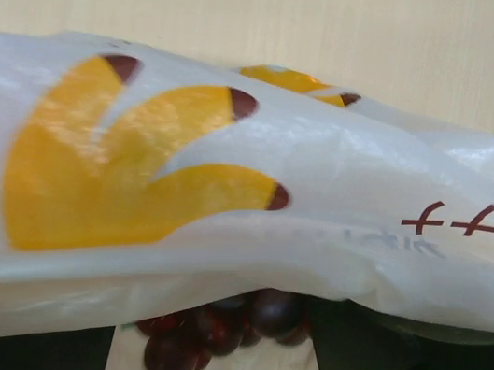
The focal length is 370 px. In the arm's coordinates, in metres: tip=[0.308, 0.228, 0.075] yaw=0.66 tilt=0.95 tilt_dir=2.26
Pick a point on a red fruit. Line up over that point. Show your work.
Red fruit: pixel (219, 329)
Going straight down, the gripper lands at: (219, 257)
Error right in the picture ≈ 0.002 m
Error up in the picture ≈ -0.027 m
Picture right, in the arm's axes = (cos(yaw), sin(yaw)) = (cos(0.66), sin(0.66)) = (0.790, 0.613)
Picture up, in the arm's axes = (-sin(yaw), cos(yaw)) = (-0.613, 0.790)
Move = error right × picture right + error up × picture up = 0.002 × (0.790, 0.613) + (-0.027) × (-0.613, 0.790) = (0.018, -0.020) m
Target = tip + move = (0.308, 0.228) + (0.018, -0.020) = (0.326, 0.208) m
Length of the move = √(0.018² + (-0.020)²) = 0.027 m
Already lined up (within 0.02 m)? 0.027 ≥ 0.02, so no
